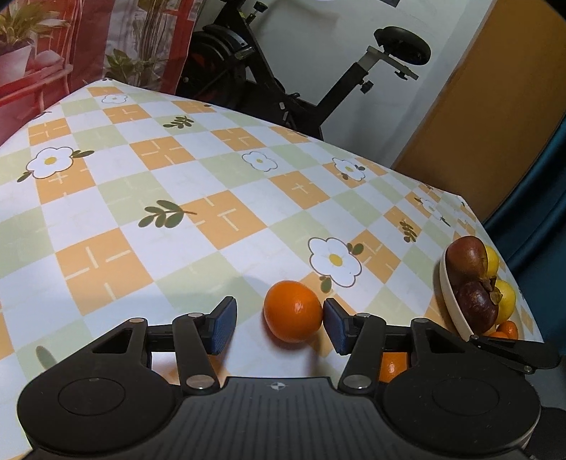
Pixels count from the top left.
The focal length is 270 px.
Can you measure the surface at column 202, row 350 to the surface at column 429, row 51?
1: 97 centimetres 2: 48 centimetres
1
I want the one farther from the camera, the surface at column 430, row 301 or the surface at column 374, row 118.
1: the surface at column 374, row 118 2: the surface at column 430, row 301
1
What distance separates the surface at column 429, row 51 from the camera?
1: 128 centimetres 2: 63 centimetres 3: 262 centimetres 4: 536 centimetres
2
